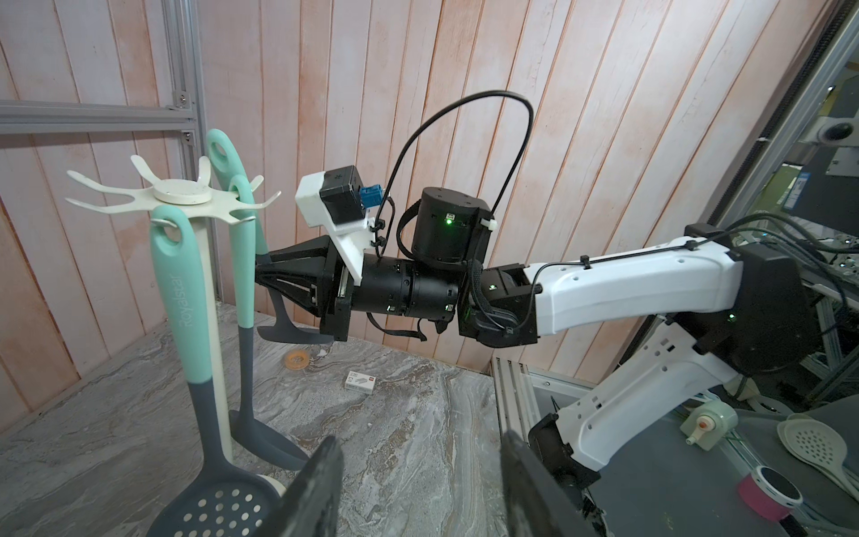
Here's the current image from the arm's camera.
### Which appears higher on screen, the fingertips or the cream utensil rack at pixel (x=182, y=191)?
the cream utensil rack at pixel (x=182, y=191)

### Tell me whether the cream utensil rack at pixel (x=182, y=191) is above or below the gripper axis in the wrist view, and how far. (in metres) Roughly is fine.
up: 0.05 m

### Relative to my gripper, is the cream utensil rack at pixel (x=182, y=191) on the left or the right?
left

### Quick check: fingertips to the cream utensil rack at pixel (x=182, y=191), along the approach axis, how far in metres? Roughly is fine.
0.11 m

